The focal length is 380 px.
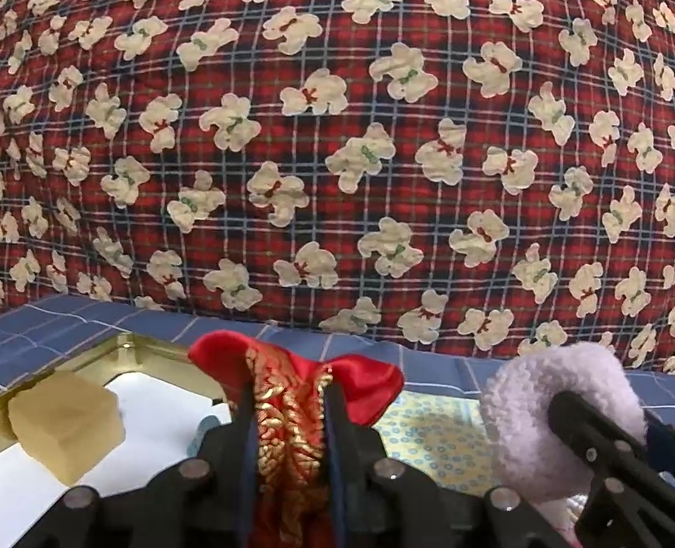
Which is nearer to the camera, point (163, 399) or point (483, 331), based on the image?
point (163, 399)

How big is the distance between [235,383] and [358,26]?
0.43 m

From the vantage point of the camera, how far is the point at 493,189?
0.42 m

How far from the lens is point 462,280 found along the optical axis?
0.46 meters

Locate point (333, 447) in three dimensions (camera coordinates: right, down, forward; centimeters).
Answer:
(0.0, 4.0, 8.1)

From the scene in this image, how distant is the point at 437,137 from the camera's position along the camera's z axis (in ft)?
1.34

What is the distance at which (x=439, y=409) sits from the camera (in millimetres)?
238

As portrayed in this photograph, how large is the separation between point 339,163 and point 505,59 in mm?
247

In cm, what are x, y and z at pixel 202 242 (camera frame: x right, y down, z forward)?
(-16.7, -4.1, 45.1)

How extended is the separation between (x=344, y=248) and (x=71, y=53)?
0.50 metres

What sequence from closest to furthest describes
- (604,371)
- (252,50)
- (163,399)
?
(604,371) → (163,399) → (252,50)

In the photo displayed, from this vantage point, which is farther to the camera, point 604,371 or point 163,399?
point 163,399

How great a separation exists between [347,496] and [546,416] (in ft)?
0.37

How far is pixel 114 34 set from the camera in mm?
388

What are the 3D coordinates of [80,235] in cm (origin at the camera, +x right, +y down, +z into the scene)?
(-38.6, -6.6, 47.9)

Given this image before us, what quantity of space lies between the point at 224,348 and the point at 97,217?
466 mm

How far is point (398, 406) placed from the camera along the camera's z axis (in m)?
0.24

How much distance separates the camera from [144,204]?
1.447ft

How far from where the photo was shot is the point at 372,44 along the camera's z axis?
0.38 m

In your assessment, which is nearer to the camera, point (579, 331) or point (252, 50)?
point (252, 50)

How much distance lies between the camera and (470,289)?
18.07 inches

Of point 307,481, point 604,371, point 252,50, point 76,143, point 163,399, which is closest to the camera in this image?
point 307,481

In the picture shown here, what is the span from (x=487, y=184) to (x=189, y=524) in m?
0.45
